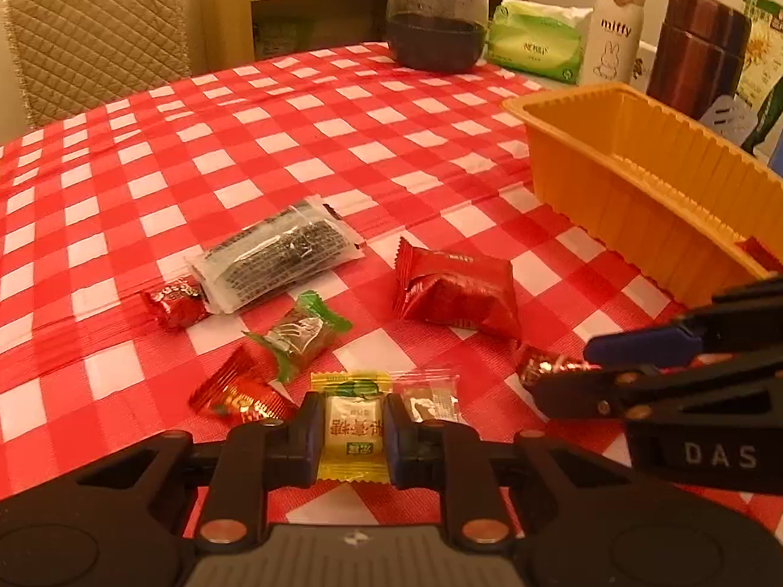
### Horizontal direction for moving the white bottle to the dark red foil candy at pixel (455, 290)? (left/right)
left

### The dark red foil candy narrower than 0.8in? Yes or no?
no

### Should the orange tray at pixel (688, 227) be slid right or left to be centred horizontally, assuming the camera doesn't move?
left

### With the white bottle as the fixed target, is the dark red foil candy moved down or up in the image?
up

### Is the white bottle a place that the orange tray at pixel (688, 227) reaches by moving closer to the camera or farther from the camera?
farther

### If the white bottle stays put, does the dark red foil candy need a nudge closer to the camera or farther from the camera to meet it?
farther

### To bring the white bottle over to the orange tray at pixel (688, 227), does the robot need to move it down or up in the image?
down

